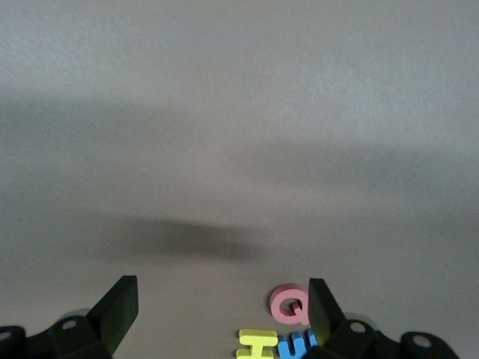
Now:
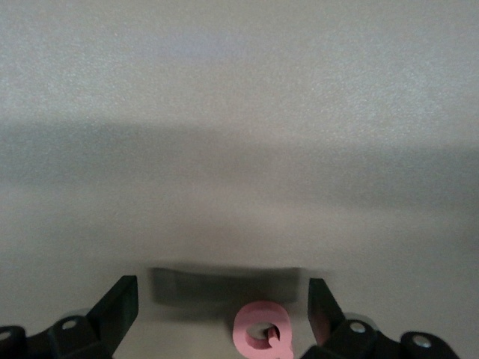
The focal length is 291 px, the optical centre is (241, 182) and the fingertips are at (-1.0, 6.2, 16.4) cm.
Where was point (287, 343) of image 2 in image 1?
[306, 312]
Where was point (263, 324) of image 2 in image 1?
[290, 299]
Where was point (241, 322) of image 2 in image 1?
[276, 298]
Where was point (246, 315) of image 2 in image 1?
[280, 294]
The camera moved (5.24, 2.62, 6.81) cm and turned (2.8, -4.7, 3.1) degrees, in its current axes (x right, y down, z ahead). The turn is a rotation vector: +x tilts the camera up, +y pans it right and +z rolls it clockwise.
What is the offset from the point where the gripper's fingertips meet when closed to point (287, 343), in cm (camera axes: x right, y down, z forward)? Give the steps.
Match in image 1: (306, 312)
Lens distortion: small
With the camera's turn undone = (306, 312) rotated by (-2.8, 4.7, -3.1) degrees = (341, 328)
Disparity in x = 341 - 287 = 54 px
Pixels from centre = 341 - 241 = 100 px
Depth = (focal length * move right - pixels from centre * move ahead) / disparity = (291 * 5.24 - 100 * 6.81) / 54 = (1524.84 - 681) / 54 = 843.84 / 54 = 15.6 cm
Right of the camera = (x - centre x) * depth / focal length = (287 - 241) * 15.6 / 291 = 2.5 cm
Down from the camera = (y - centre y) * depth / focal length = (343 - 182) * 15.6 / 291 = 8.6 cm
Offset = (right, down, depth) - fingertips = (2.5, 8.6, 15.6) - (-1.0, 6.2, 16.4) = (3.5, 2.4, -0.8) cm
Is that point where the fingertips would close? no
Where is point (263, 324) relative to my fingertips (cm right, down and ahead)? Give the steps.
Match in image 1: (290, 299)
Lens distortion: small
With the camera's turn undone = (290, 299) rotated by (-2.8, 4.7, -3.1) degrees = (323, 315)
Disparity in x = 323 - 263 = 60 px
Pixels from centre = 323 - 241 = 82 px
Depth = (focal length * move right - pixels from centre * move ahead) / disparity = (291 * 5.24 - 82 * 6.81) / 60 = (1524.84 - 558.42) / 60 = 966.42 / 60 = 16.1 cm
Right of the camera = (x - centre x) * depth / focal length = (263 - 241) * 16.1 / 291 = 1.2 cm
Down from the camera = (y - centre y) * depth / focal length = (324 - 182) * 16.1 / 291 = 7.9 cm
Offset = (right, down, depth) - fingertips = (1.2, 7.9, 16.1) - (-1.0, 6.2, 16.4) = (2.2, 1.7, -0.3) cm
Is that point where the fingertips would close? maybe
